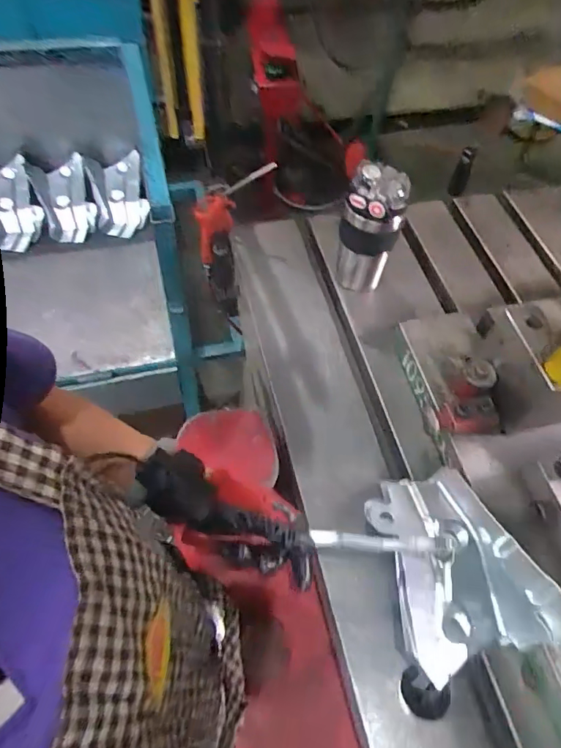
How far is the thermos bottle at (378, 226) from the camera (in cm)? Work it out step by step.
Edges: (386, 164), (355, 292)
Real size parallel to the image plane: about 18.4 cm
Size in pixels = sqrt((386 - 355)^2 + (292 - 164)^2) = 132 px
Focal length: about 490 px
Depth = focal length * real size / size in pixels = 490 * 18.4 / 132 = 68.3 cm
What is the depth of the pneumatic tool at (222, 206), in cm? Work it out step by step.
Edges: (275, 162), (203, 266)
Real size parallel to the image plane: about 20.3 cm
Size in pixels = sqrt((275 - 203)^2 + (266 - 162)^2) = 126 px
Depth = focal length * real size / size in pixels = 490 * 20.3 / 126 = 78.9 cm
